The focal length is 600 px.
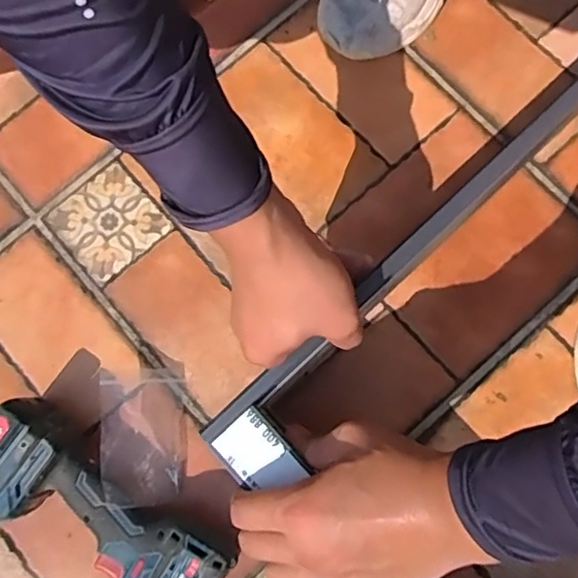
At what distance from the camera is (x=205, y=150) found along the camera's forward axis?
0.288m

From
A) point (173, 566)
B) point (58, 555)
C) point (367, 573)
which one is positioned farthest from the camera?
point (58, 555)

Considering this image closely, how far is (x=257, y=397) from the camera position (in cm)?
40.8

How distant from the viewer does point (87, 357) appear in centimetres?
55.9

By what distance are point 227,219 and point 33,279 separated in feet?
1.127

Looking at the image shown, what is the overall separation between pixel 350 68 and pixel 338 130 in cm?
6.6

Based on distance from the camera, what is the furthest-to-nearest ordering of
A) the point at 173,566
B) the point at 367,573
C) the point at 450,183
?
the point at 450,183 → the point at 173,566 → the point at 367,573

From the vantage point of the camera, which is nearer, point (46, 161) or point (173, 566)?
point (173, 566)

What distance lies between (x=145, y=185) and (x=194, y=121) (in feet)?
1.083

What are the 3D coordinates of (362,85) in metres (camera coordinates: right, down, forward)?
(0.074, -0.205, 0.602)

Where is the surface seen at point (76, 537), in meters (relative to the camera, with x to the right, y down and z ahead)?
(-0.185, 0.216, 0.521)

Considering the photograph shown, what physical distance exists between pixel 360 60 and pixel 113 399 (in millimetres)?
406

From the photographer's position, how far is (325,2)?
581mm

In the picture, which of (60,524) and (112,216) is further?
(112,216)

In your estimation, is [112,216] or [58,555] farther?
[112,216]

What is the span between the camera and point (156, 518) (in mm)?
487

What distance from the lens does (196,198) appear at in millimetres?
296

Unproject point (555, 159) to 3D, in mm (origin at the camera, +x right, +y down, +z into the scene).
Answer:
(261, -127, 586)

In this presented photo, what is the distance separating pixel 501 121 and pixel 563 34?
4.49 inches

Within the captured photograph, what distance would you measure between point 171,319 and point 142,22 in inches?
13.94

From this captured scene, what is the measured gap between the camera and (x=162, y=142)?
27.8cm

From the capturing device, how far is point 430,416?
0.541 m

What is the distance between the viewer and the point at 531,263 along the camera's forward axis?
1.849ft
